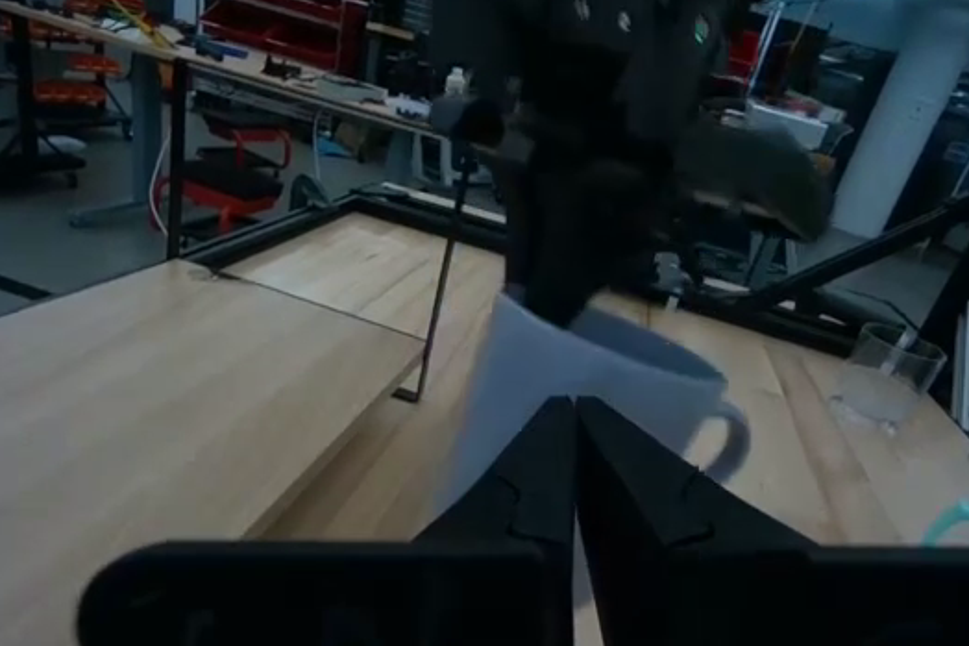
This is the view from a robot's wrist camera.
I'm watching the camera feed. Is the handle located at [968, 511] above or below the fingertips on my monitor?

below

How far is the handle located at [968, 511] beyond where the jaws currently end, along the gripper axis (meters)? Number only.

0.168

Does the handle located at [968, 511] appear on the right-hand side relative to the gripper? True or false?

true

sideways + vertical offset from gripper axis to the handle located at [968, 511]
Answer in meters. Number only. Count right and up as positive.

[0.226, -0.146]

